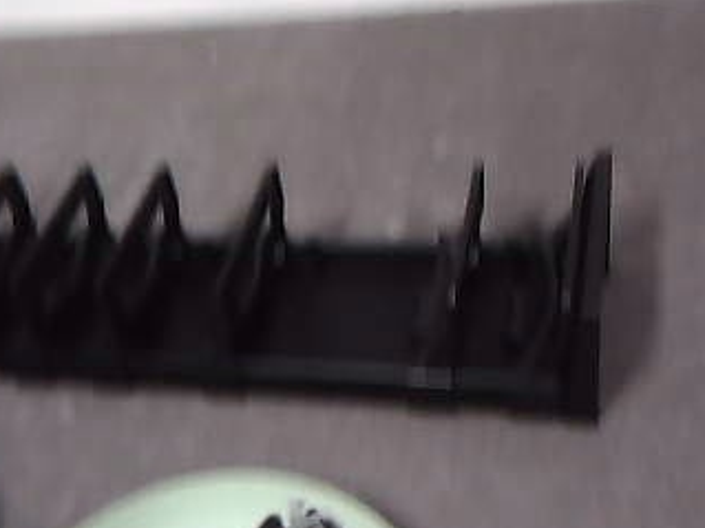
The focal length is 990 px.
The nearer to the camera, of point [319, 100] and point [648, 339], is point [648, 339].
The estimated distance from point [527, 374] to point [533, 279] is 7.2 centimeters.
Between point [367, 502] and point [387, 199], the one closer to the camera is point [367, 502].
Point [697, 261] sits 54.8 centimeters from the camera.
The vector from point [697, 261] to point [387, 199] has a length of 18.8 centimeters.
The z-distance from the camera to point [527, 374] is 47.9 centimeters.
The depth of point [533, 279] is 53.5 centimeters.
